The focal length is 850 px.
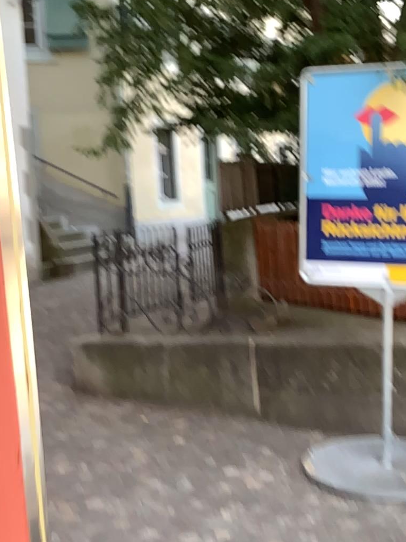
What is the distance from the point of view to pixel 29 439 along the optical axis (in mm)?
995

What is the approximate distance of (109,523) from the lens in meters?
4.31

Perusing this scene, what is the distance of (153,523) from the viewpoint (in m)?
4.28

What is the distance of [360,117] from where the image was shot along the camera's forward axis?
471cm

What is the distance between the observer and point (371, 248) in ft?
15.7

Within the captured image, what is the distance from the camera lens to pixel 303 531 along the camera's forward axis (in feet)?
13.5

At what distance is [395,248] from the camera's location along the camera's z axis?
15.4 ft
